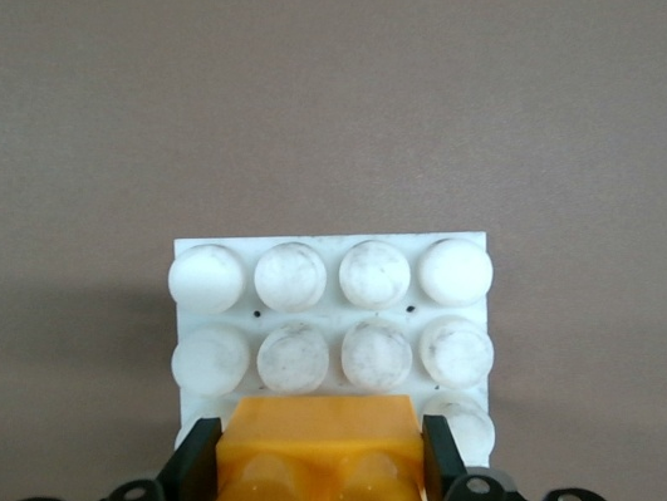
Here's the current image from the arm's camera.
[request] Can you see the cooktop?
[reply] nope
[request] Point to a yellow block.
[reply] column 318, row 467
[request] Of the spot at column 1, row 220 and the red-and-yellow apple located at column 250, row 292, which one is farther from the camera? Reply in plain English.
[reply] I can't tell, because I don't see any red-and-yellow apple.
